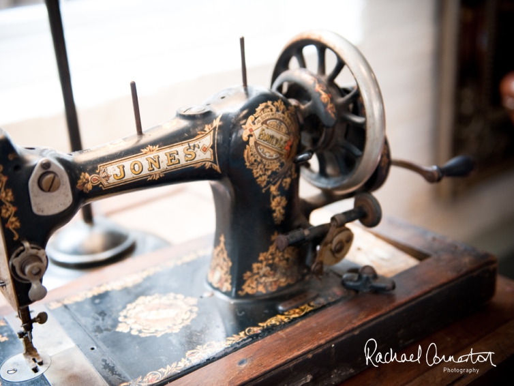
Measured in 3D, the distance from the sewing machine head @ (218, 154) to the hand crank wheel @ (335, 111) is ten centimetres.
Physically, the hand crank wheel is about thirteen centimetres in length.
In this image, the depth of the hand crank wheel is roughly sixty-eight centimetres.
